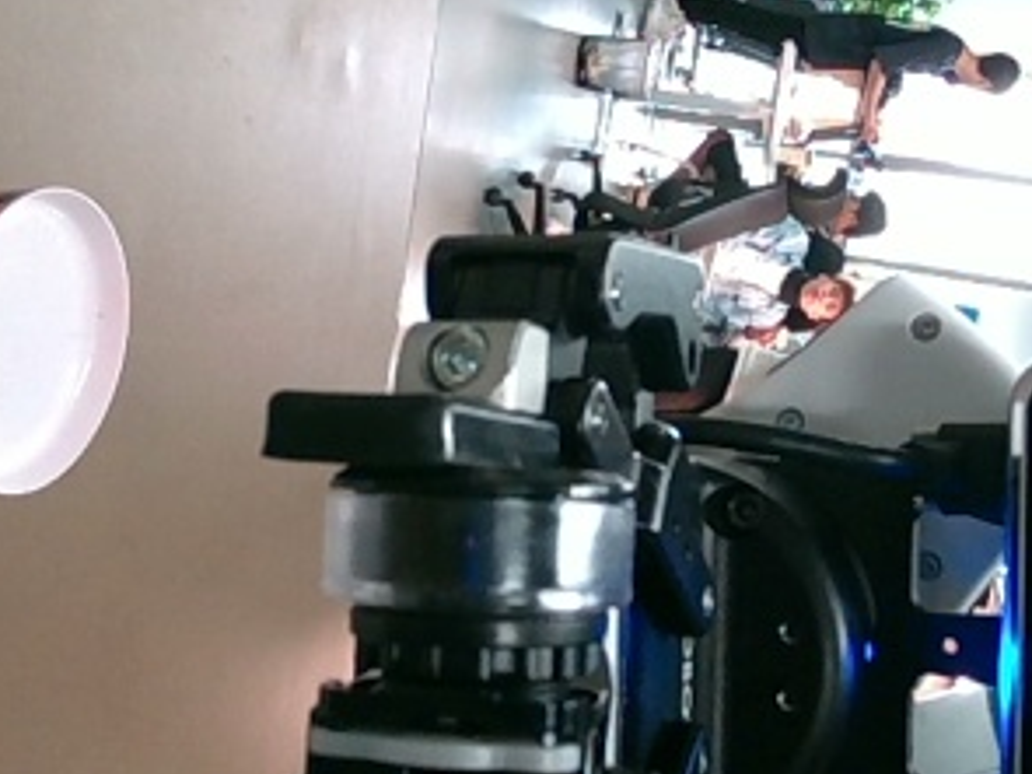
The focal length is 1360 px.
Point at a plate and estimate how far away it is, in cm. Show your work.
Location: (26, 334)
Edge pixels: (24, 194), (24, 492)
Size in pixels = 492 − 194 = 298 px
Real size ≈ 18.4 cm
Depth = focal length × real size / size in pixels = 1360 × 18.4 / 298 = 84.0 cm
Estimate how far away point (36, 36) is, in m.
0.80
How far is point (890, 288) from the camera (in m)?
0.36
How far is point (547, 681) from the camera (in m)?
0.16
